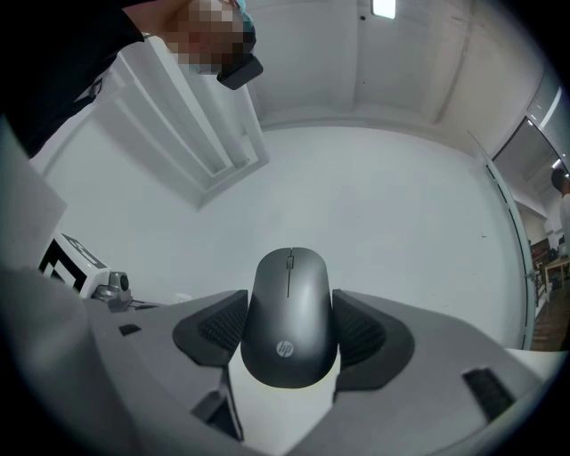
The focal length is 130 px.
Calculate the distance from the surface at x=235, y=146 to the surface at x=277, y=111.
1.358 meters
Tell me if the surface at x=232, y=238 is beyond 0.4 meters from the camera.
yes
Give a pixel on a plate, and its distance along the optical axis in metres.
not found
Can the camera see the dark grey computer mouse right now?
yes
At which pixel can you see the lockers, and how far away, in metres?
lockers not found
